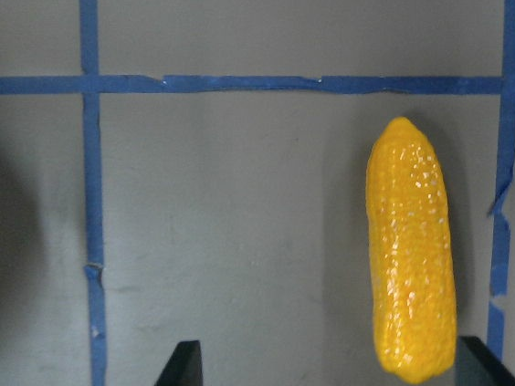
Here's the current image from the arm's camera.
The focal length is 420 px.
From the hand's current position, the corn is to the right.
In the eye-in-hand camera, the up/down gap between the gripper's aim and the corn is 0.5 inches up.
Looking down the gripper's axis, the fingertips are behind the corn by 1.8 inches.
